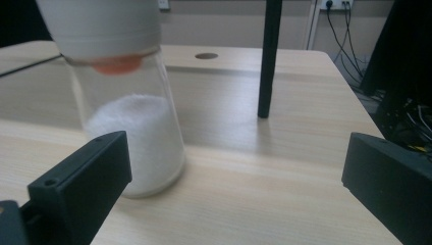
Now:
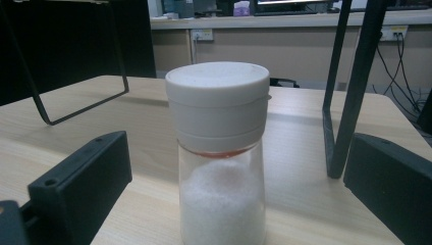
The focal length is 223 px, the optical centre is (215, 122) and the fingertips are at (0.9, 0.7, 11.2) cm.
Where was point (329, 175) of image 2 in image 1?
[258, 115]
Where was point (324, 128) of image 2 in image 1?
[260, 78]
